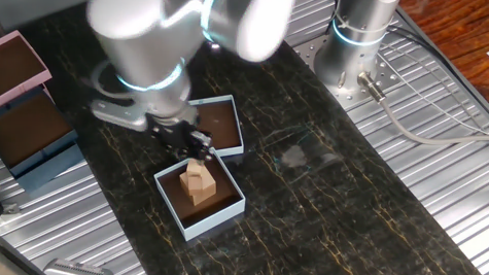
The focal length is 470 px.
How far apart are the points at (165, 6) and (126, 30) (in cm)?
6.0
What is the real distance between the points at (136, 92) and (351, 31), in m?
0.563
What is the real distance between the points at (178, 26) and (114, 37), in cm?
8.7
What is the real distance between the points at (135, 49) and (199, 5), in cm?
10.3
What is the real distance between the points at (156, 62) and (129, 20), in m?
0.088
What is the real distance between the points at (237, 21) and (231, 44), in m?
0.037
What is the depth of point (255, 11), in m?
0.606
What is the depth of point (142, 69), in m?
0.648
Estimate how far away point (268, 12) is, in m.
0.607
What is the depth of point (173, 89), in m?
0.712
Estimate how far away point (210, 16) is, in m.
0.637
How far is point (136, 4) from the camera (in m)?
0.564
